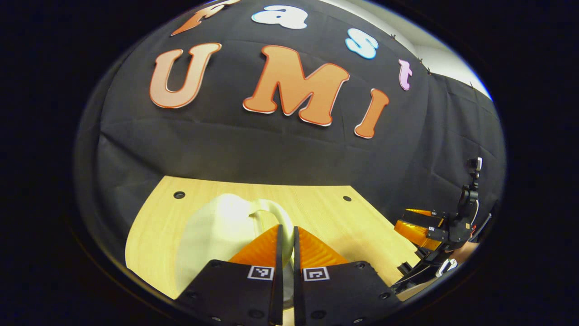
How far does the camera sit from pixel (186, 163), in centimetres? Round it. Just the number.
57
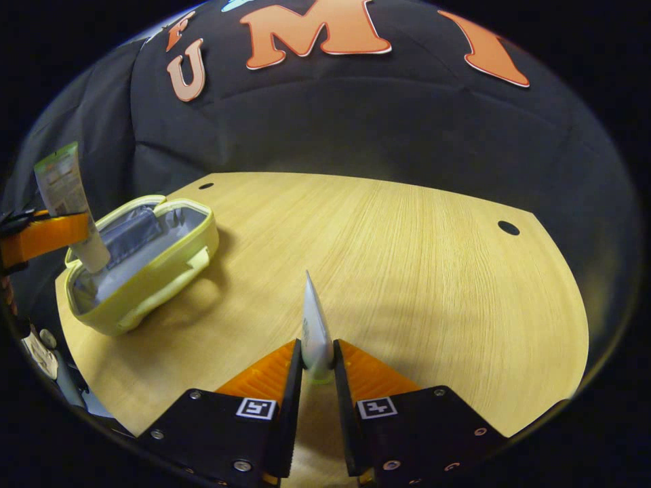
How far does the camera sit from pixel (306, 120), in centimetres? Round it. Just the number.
45
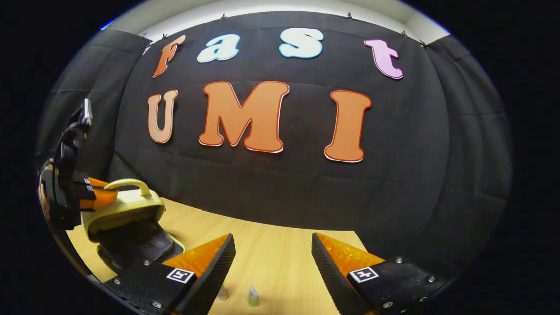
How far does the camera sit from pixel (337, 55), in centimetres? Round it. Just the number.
49
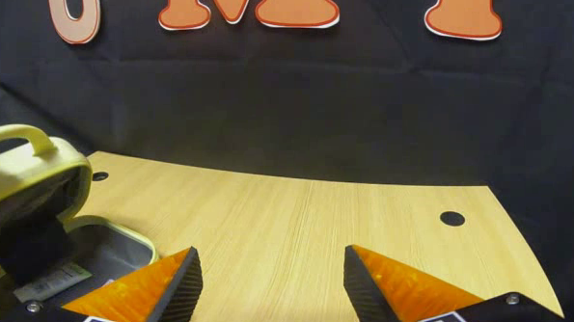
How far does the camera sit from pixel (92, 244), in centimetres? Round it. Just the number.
45
